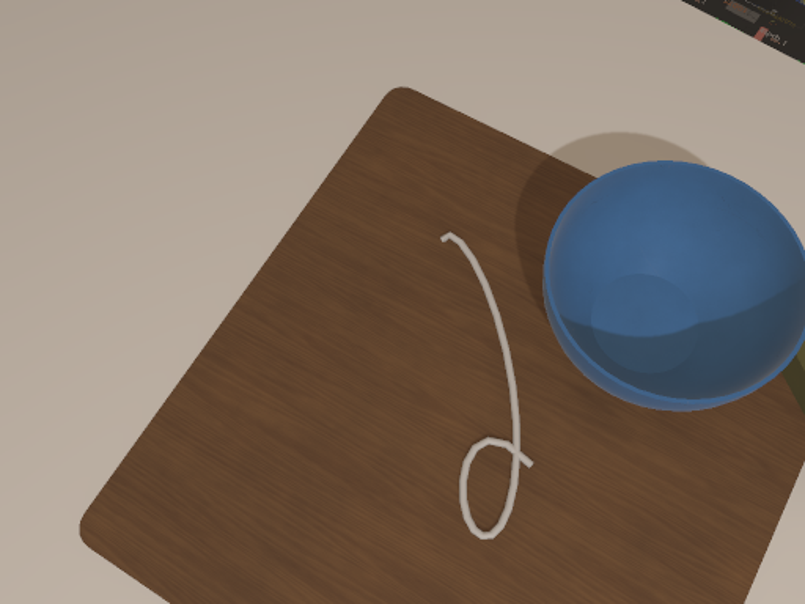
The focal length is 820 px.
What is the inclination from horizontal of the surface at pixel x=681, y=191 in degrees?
78

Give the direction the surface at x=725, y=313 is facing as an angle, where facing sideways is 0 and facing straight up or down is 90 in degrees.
43

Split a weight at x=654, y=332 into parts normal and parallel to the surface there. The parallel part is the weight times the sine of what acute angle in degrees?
0

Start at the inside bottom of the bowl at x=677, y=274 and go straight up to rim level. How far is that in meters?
0.080

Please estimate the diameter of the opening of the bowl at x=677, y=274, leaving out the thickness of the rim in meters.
0.151

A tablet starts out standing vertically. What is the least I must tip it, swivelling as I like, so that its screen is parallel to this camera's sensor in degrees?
68

